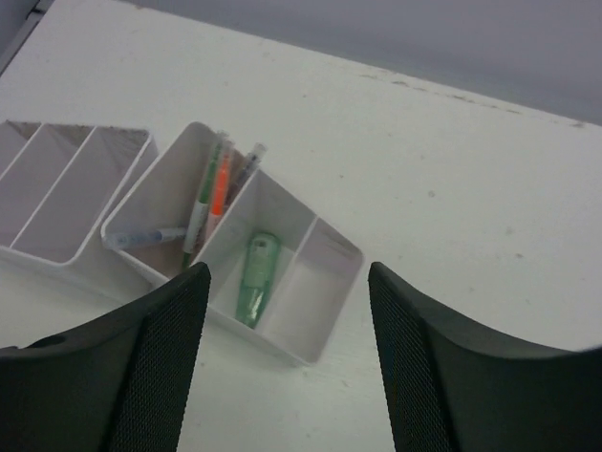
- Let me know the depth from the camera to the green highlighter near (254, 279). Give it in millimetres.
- 321 mm
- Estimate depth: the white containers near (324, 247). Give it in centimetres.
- 29.3 cm
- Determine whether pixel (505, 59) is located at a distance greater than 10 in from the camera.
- yes
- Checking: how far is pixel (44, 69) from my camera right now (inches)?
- 15.7 in
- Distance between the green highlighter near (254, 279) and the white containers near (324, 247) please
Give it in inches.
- 2.8 in
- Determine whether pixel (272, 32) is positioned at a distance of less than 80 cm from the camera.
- yes
